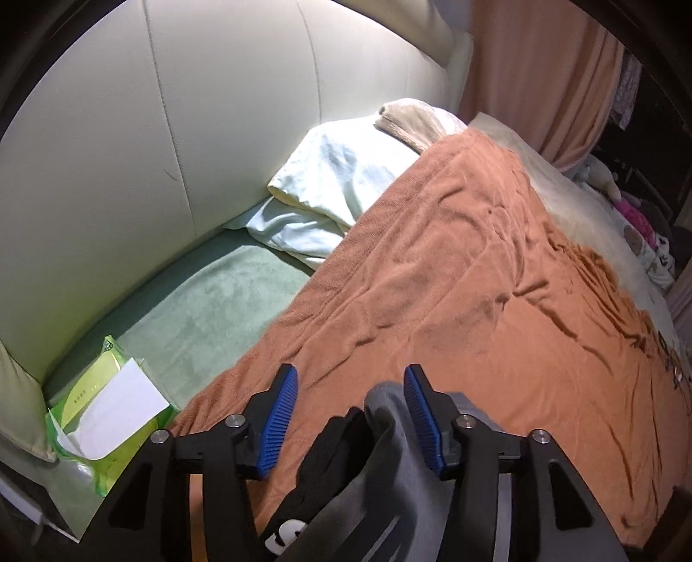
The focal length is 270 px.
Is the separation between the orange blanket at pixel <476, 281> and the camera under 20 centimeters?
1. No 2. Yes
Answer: 1
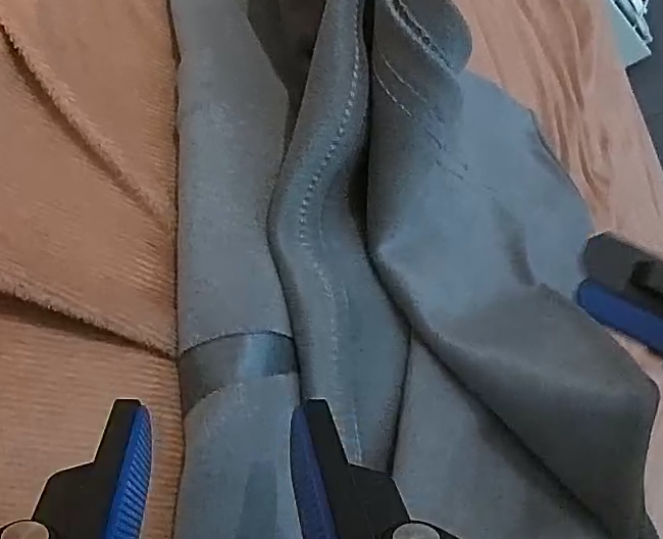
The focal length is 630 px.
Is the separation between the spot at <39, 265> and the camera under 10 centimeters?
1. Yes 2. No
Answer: 2
